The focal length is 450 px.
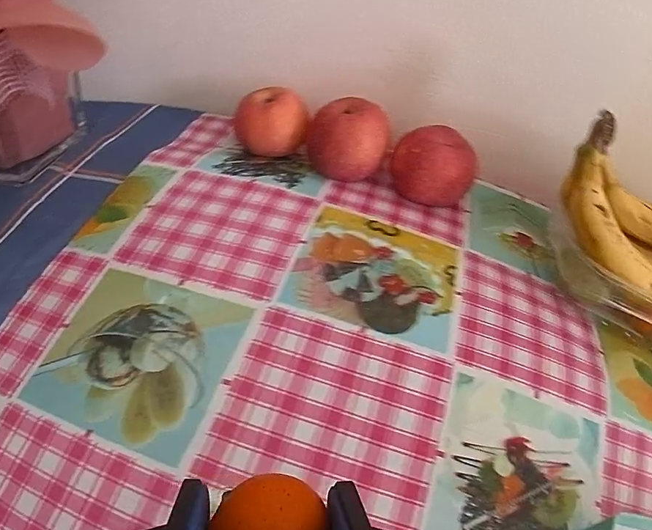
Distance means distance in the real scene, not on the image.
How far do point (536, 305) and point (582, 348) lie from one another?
4.9 centimetres

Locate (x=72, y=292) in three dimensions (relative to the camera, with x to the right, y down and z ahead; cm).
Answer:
(-17.3, 1.2, 27.6)

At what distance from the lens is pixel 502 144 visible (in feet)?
1.407

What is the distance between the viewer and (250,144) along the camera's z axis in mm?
408

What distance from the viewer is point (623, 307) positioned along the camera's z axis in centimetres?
29.8

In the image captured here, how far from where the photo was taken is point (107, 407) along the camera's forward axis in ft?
0.720

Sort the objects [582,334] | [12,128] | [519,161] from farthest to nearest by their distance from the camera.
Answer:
1. [519,161]
2. [12,128]
3. [582,334]

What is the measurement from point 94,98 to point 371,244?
42.7cm

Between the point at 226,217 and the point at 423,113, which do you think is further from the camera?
the point at 423,113

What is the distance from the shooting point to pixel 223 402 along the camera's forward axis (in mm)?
234

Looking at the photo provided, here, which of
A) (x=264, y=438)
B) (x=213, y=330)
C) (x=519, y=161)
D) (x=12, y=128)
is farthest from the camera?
(x=519, y=161)

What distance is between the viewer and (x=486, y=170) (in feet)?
1.480

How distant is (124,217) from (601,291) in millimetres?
372

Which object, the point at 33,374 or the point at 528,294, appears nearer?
the point at 33,374

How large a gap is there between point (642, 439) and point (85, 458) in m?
0.366

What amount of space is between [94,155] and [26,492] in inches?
13.40

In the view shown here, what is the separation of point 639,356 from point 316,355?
0.278m

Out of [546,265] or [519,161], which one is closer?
[546,265]

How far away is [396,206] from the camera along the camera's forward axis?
1.292ft

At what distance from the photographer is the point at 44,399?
0.708ft

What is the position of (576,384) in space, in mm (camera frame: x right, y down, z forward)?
(179, 72, 274)

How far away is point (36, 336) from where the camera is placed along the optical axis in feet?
0.808

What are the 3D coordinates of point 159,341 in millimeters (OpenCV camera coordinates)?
(-100, 44, 256)
